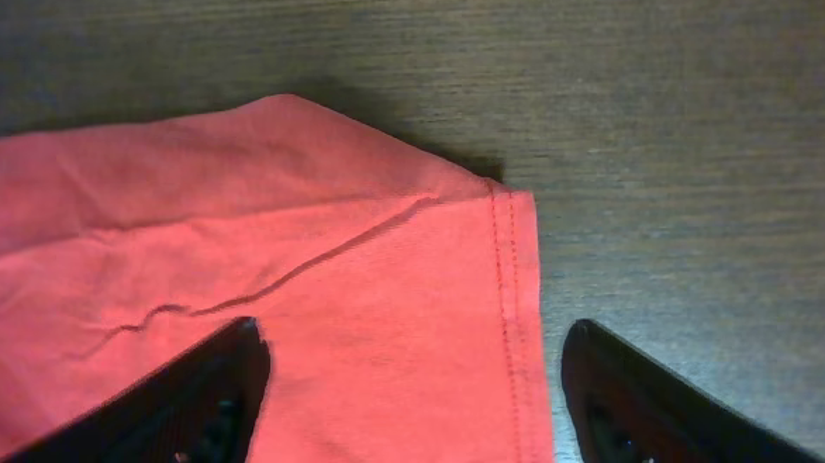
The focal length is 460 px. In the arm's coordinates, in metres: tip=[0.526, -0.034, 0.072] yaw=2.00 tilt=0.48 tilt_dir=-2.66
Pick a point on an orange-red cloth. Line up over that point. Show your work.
Orange-red cloth: pixel (161, 228)
Spot straight below the gripper: (419, 311)
Offset right in the picture ~ -0.099 m
Offset up in the picture ~ 0.030 m
Picture right, in the arm's axes = (cos(yaw), sin(yaw)) = (cos(2.00), sin(2.00)) = (-0.416, 0.909)
Picture up, in the arm's axes = (-sin(yaw), cos(yaw)) = (-0.909, -0.416)
Move = offset right * picture right + offset up * picture up = -0.099 * (-0.416, 0.909) + 0.030 * (-0.909, -0.416) = (0.014, -0.102) m
New position = tip + move = (0.526, -0.034) + (0.014, -0.102) = (0.540, -0.136) m
Distance to move = sqrt(0.014**2 + (-0.102)**2) = 0.103 m
Lined up to begin with (within 0.02 m)? 0.103 >= 0.02, so no
